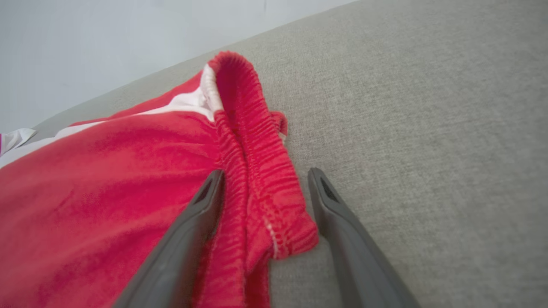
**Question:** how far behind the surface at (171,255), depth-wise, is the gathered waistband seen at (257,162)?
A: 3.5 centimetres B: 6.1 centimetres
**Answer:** A

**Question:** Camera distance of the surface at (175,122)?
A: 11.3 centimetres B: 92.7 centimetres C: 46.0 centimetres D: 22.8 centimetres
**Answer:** A

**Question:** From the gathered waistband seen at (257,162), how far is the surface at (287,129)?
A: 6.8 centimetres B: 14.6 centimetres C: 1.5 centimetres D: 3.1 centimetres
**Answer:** D

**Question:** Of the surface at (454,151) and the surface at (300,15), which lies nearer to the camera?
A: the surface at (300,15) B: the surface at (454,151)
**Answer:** B

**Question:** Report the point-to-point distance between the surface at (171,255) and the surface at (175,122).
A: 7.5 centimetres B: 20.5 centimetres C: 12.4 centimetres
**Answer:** A

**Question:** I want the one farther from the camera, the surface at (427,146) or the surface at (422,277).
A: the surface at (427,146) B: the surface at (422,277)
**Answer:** A

